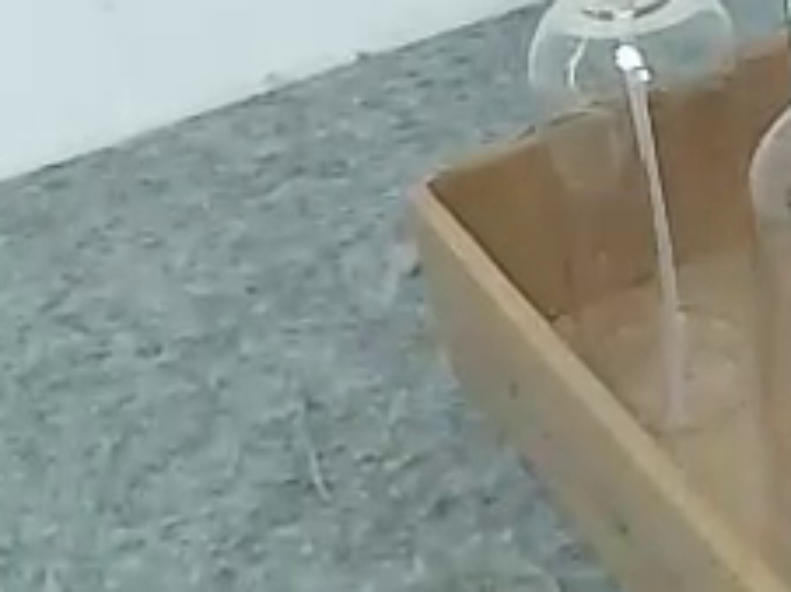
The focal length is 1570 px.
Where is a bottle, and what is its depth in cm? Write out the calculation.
Pixel: (635, 50)
Opposite edges: (529, 71), (732, 62)
Size in pixels = √((732 − 529)² + (71 − 62)²) = 203 px
Physical size ≈ 3.8 cm
Depth = focal length × physical size ÷ size in pixels = 1570 × 3.8 ÷ 203 = 29.4 cm
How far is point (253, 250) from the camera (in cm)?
41.7
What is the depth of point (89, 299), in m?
0.410
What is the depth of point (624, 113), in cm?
29.6
